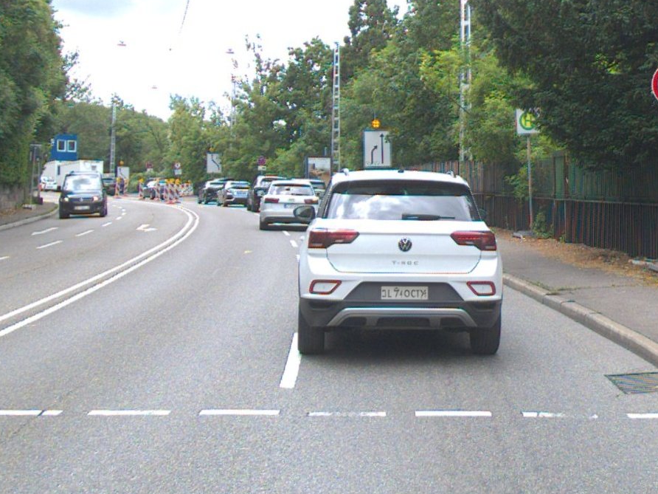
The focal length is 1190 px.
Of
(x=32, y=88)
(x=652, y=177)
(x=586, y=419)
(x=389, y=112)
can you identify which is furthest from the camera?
(x=389, y=112)

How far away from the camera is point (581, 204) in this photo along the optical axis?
24.3 metres

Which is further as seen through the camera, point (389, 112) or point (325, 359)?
point (389, 112)

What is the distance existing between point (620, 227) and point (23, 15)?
28774 millimetres

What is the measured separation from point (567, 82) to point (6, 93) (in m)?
23.5

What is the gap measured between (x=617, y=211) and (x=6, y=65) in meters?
27.3

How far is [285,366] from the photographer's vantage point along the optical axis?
9.78 m

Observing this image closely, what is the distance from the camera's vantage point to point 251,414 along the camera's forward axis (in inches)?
306

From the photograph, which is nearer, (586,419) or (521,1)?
(586,419)

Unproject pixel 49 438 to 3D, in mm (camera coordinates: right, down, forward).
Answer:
(-1599, 1054, 7259)

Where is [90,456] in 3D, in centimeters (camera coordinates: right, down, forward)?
(-127, 107, 675)

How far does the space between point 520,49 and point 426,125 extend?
3473 cm

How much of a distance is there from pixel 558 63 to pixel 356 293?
30.7ft

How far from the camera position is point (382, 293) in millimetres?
9417

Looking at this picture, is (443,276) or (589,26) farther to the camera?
(589,26)

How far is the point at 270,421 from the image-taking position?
7.57m

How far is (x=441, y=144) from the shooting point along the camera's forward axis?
4639cm

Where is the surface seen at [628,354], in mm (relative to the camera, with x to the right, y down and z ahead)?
(2621, 914, 10313)

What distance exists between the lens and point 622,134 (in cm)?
1858

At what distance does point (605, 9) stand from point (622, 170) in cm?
505

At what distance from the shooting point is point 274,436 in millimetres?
7182

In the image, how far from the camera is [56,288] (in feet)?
56.0

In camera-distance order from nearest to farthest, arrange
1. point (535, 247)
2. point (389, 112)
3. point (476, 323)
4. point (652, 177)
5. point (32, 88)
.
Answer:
point (476, 323) < point (652, 177) < point (535, 247) < point (32, 88) < point (389, 112)
